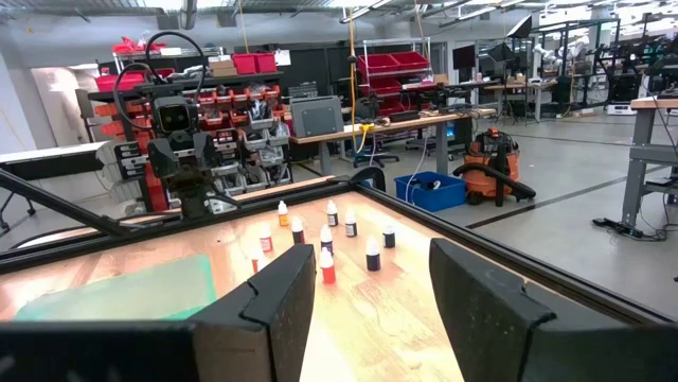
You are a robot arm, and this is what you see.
* **camera depth of the spot at pixel (367, 113):** 2.90 m
* **depth of the spot at pixel (559, 203):** 2.72 m
* **distance from the spot at pixel (545, 196) to the spot at pixel (637, 161):** 0.77 m
